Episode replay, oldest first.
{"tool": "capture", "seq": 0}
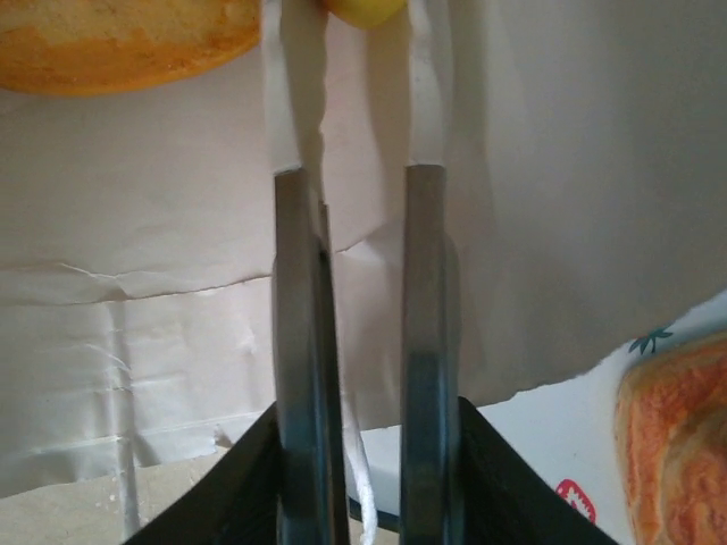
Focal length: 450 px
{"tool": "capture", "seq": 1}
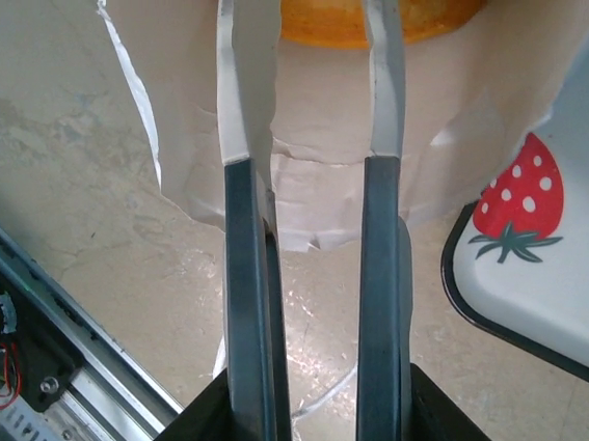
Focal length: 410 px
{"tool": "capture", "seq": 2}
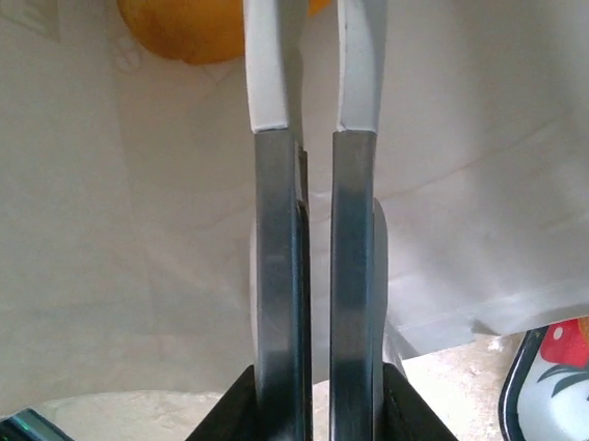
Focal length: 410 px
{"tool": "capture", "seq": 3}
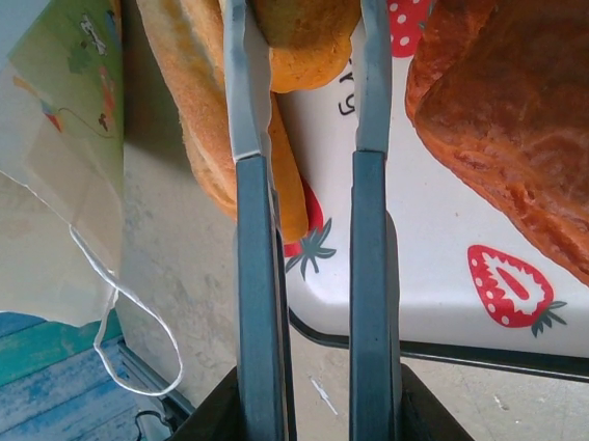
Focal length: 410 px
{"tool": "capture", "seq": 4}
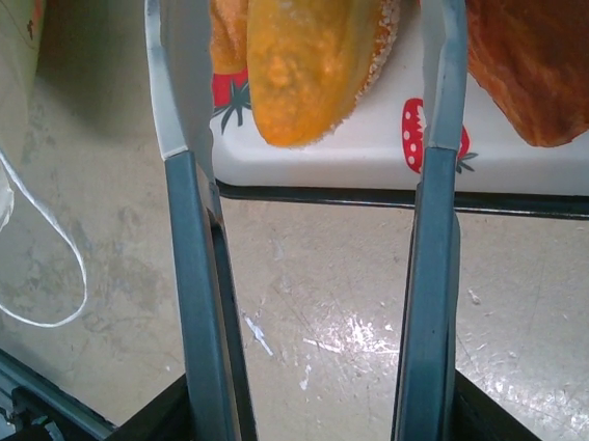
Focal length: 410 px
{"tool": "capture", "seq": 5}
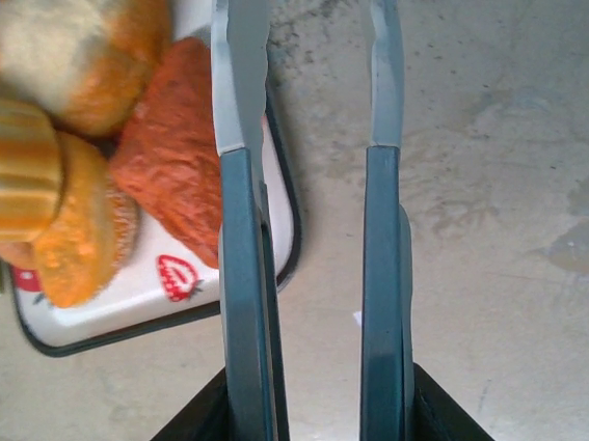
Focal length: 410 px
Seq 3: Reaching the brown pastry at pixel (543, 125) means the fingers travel 56 millimeters to the right, 53 millimeters up and 37 millimeters forward.
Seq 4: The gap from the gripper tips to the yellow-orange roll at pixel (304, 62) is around 127 millimeters.
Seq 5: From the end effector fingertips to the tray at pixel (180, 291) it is 212 millimeters.
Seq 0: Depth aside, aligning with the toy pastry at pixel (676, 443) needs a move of 148 millimeters to the right and 99 millimeters down.
